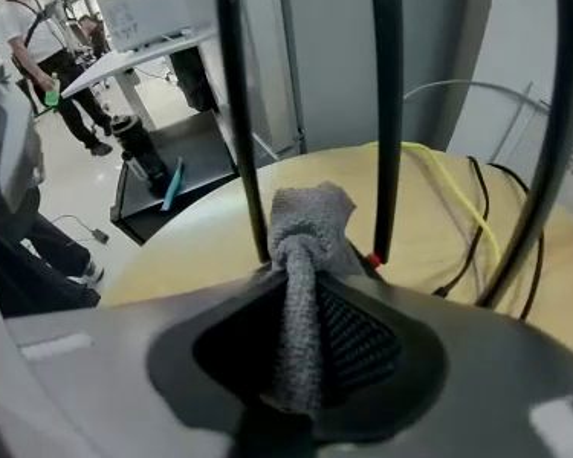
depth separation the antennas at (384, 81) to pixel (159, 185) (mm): 542
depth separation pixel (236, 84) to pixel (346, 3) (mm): 118
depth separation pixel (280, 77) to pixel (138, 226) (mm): 376
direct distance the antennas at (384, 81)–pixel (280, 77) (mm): 216
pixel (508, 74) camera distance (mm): 185
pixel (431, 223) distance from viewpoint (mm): 212
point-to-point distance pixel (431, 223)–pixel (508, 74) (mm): 248
